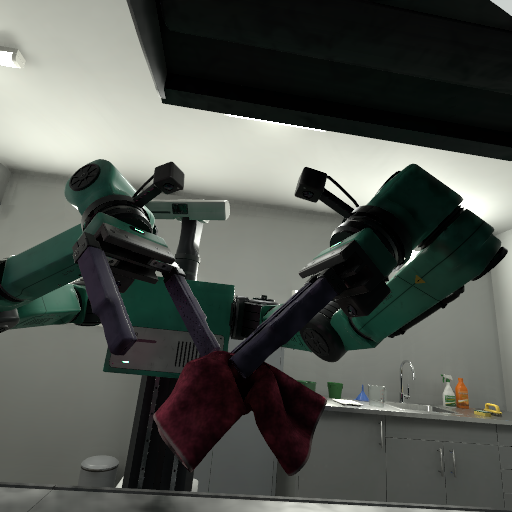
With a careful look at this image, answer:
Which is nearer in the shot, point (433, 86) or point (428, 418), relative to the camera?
point (433, 86)

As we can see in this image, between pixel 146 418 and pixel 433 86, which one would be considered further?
pixel 146 418

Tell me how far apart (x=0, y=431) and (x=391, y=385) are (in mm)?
3198

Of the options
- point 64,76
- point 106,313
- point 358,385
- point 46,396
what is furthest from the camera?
point 358,385

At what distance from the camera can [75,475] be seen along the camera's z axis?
245.1 cm

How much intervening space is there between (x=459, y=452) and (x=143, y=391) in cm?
248.5

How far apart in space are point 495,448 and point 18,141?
4212 mm

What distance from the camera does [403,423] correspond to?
2295 mm

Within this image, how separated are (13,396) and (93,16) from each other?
8.821ft

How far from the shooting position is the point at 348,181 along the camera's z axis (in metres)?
2.626

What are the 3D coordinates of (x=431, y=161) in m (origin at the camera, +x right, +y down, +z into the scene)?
(1.226, -0.660, 2.271)

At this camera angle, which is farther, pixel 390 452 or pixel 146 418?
pixel 390 452

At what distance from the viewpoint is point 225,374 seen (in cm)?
22.5

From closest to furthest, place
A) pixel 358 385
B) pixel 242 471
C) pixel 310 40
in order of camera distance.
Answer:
1. pixel 310 40
2. pixel 242 471
3. pixel 358 385

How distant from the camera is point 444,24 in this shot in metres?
0.273

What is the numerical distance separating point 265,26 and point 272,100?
0.276 feet

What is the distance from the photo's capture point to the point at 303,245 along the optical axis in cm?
319.1

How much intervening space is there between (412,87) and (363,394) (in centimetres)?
282.3

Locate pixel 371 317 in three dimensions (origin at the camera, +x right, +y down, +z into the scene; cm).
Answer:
(15.3, 8.2, 43.2)

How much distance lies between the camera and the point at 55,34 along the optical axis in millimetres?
1578

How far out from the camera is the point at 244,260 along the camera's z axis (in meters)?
3.073

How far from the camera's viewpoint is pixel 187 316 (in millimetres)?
318

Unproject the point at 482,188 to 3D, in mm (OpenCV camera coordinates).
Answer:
(1771, -528, 2543)
